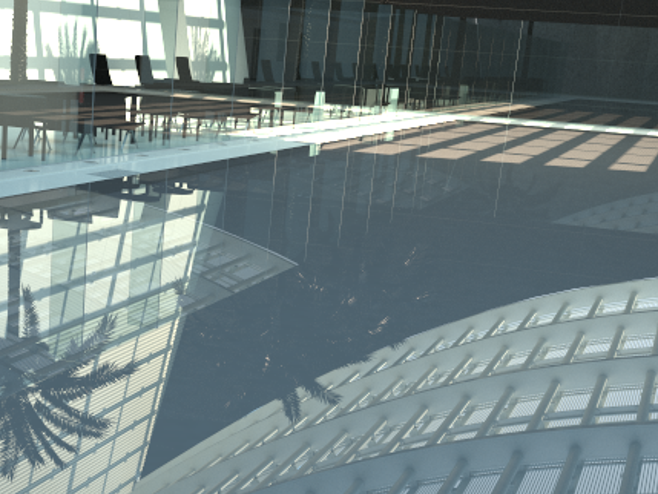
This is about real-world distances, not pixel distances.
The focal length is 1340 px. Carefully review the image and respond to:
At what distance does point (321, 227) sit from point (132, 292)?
4363 mm

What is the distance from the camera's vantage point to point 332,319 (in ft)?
28.0

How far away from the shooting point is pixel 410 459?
5.63 metres

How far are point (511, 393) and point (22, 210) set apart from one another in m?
6.79

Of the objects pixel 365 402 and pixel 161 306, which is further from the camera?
pixel 161 306

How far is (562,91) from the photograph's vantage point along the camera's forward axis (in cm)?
3991

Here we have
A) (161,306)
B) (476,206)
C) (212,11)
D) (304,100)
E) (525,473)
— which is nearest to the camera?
(525,473)

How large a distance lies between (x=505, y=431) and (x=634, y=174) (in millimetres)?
17540

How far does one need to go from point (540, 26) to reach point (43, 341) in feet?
112

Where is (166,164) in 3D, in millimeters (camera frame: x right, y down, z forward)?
(-2182, -1088, 18307)

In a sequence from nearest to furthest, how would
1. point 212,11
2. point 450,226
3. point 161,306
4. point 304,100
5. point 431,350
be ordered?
point 431,350
point 161,306
point 450,226
point 212,11
point 304,100

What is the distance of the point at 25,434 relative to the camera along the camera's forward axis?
17.8 ft

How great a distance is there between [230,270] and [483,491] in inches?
199

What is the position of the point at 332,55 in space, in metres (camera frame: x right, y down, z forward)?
(0.00, -3.85, 29.11)

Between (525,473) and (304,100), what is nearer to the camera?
(525,473)

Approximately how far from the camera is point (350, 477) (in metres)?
5.29

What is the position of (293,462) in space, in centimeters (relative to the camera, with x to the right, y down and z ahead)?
(-13, 87, 542)

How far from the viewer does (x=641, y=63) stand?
39312mm

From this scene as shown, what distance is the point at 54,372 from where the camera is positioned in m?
6.54

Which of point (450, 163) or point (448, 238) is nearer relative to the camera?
point (448, 238)

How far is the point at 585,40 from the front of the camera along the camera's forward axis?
39.6m

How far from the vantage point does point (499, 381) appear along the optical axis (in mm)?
7242

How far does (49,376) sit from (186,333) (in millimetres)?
1401
